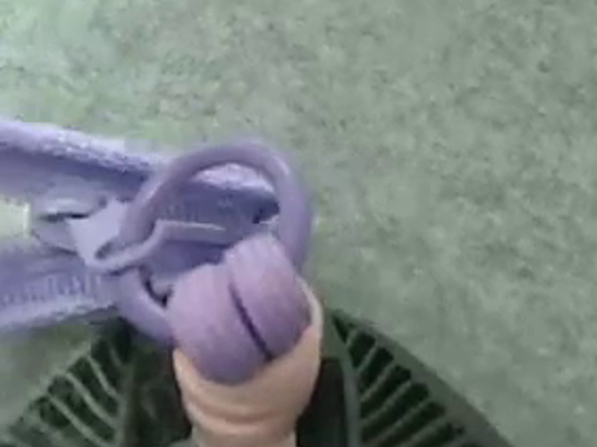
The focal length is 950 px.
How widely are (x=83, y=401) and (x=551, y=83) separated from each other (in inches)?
12.46

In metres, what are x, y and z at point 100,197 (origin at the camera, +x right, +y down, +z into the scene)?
(-0.029, -0.004, 0.142)

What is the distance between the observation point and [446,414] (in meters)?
0.10

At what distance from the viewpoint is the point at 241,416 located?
0.12 m

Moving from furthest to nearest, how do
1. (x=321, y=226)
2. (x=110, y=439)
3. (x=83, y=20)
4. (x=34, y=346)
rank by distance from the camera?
(x=83, y=20) → (x=321, y=226) → (x=34, y=346) → (x=110, y=439)

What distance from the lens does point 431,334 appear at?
0.32m

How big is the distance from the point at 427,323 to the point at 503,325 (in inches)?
1.03

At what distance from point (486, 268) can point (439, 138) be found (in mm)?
58

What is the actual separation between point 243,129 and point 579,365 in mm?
147

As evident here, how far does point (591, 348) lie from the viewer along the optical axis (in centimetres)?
32.3

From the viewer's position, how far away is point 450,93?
378mm

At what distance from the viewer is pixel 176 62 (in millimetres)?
376

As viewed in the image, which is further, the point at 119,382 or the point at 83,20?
the point at 83,20

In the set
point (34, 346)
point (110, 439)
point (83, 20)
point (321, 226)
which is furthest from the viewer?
point (83, 20)

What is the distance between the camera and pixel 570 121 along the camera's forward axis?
1.233ft

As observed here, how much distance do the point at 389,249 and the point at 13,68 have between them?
0.527ft

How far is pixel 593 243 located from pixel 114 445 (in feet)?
0.90

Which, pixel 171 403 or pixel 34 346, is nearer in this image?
pixel 171 403

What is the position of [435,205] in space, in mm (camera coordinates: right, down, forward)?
(50, -7, 349)

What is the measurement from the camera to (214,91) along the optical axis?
36.9cm

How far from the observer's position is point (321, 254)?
0.33 m

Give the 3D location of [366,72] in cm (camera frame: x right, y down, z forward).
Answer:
(2.7, -6.1, 38.1)
